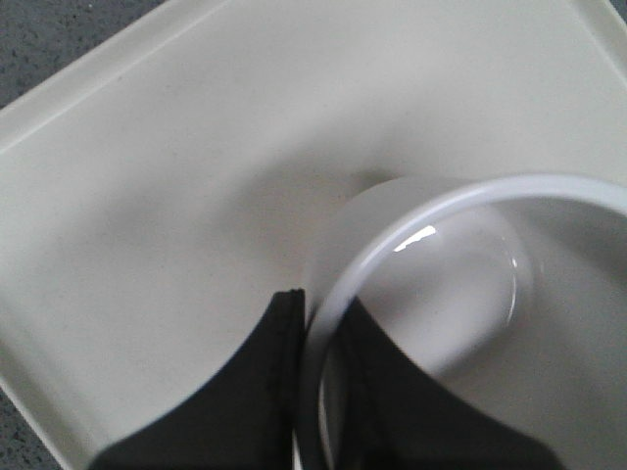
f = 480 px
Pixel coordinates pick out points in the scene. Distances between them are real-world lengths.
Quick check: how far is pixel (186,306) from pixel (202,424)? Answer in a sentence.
The distance of pixel (186,306) from pixel (202,424) is about 0.147 m.
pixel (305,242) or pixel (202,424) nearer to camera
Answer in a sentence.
Of pixel (305,242) and pixel (202,424), the shallower in depth is pixel (202,424).
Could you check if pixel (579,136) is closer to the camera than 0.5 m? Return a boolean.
true
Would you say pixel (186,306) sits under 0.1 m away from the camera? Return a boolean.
false
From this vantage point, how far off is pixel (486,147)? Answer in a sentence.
From the viewpoint of this photo, pixel (486,147) is 0.226 m away.
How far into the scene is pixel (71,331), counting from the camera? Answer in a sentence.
The estimated depth of pixel (71,331) from the camera is 0.200 m.
